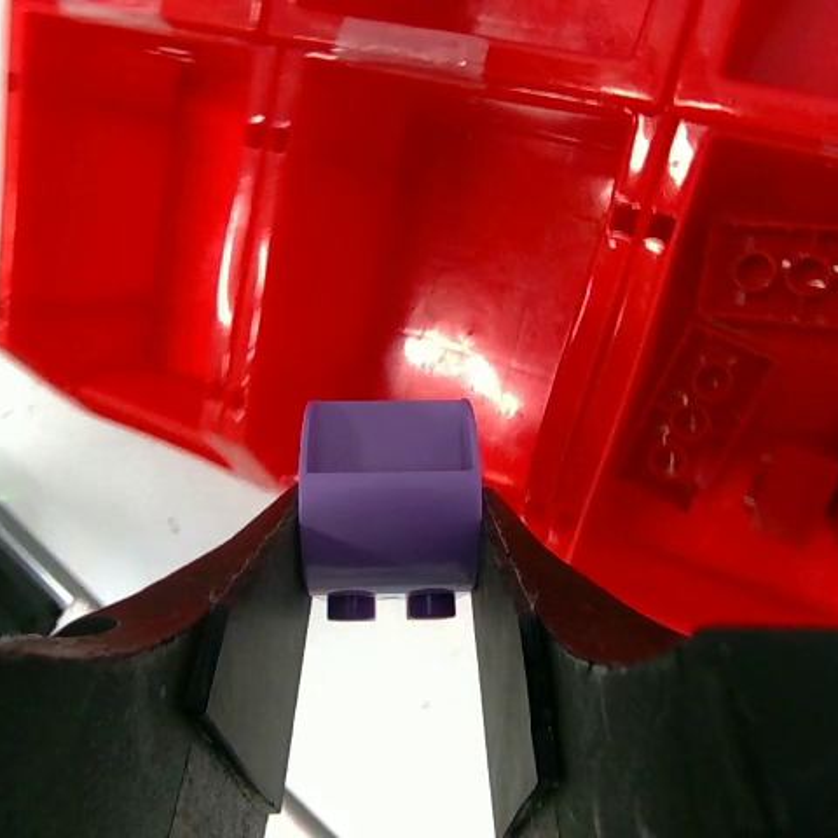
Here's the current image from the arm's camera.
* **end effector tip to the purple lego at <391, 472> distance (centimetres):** 2.6
